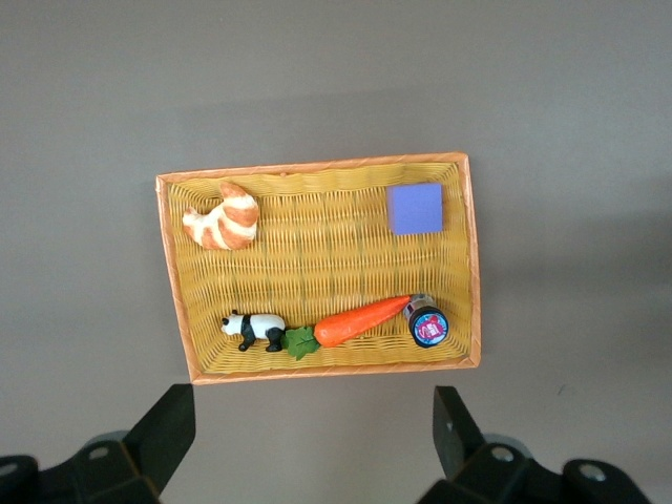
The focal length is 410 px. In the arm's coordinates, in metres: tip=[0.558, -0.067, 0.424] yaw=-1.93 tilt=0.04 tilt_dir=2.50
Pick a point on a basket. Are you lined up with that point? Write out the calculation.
Basket: pixel (326, 256)
Where the gripper would land: (335, 263)
Offset right in the image ≈ -0.014 m
Offset up in the image ≈ 0.010 m
Image right, in the arm's axes = (cos(yaw), sin(yaw)) = (cos(-1.93), sin(-1.93)) = (-0.352, -0.936)
Image up, in the arm's axes = (-sin(yaw), cos(yaw)) = (0.936, -0.352)
Move = offset right × image right + offset up × image up = -0.014 × (-0.352, -0.936) + 0.010 × (0.936, -0.352) = (0.014, 0.010) m
Goal = tip + move = (0.558, -0.067) + (0.014, 0.010) = (0.572, -0.057) m
Distance to move = √(0.014² + 0.010²) = 0.017 m
Lined up (within 0.02 m)? 0.017 < 0.02, so yes
